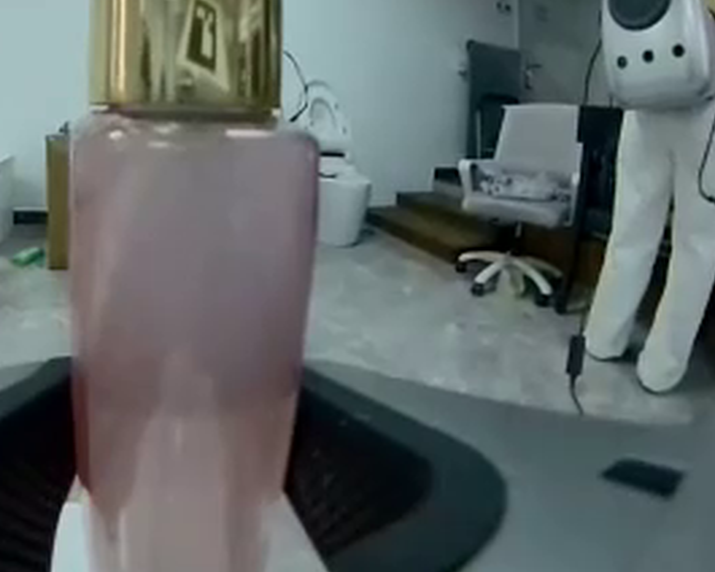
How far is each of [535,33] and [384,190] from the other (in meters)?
2.279

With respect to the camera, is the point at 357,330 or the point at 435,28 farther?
the point at 435,28

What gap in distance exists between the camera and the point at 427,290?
7.222 feet

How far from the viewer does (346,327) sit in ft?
5.696

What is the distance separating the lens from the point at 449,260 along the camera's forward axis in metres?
2.584

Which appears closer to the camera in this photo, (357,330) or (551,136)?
(357,330)

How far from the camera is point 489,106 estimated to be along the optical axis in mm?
3363

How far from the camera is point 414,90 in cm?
317.6

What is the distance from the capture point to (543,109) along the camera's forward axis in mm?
2137

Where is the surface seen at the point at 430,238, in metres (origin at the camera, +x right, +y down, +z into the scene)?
(0.454, -0.280, 2.706)

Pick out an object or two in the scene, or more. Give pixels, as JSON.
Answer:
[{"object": "bottle", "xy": [184, 360]}]

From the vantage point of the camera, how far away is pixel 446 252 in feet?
8.489

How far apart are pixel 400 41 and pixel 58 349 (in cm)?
311.4

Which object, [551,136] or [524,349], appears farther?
[551,136]

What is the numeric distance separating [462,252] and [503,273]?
0.341 m

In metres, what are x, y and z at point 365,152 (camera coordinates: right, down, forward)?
(0.101, -0.999, 3.147)

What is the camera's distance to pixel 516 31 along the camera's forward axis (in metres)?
3.564

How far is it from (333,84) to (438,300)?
1725mm
